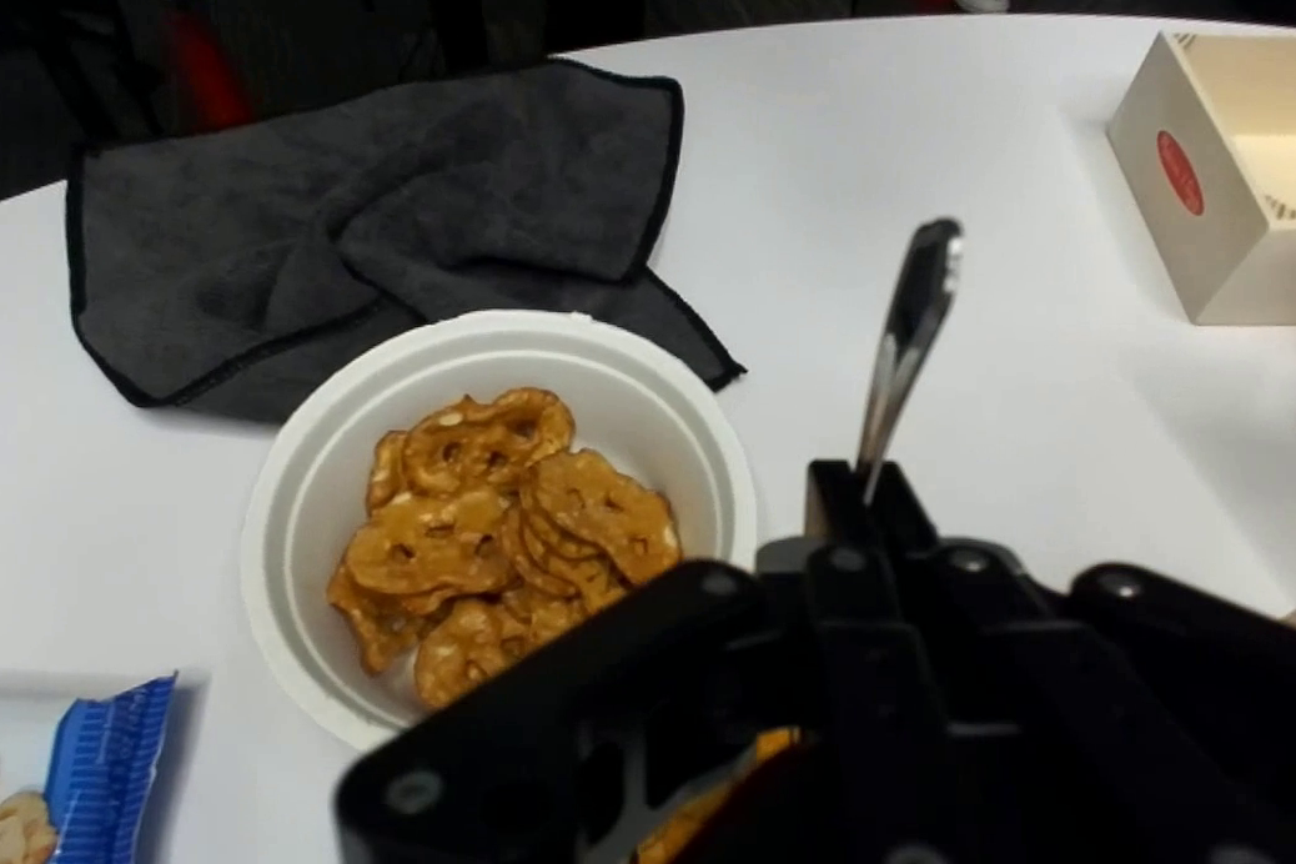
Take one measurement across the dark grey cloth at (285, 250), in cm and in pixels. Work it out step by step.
Actual span ≈ 25.6 cm
Endpoints: (71, 266), (661, 223)
Apparent span = √((661 − 71)² + (266 − 223)²) = 592 px
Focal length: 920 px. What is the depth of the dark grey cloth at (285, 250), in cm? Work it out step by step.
Distance from the camera = focal length × actual span / apparent span = 920 × 25.6 / 592 = 39.8 cm
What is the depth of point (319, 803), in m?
0.287
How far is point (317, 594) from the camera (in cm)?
28.3
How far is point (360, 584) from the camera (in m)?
0.286
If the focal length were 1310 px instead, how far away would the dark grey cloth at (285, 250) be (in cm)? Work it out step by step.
Distance from the camera = focal length × actual span / apparent span = 1310 × 25.6 / 592 = 56.6 cm
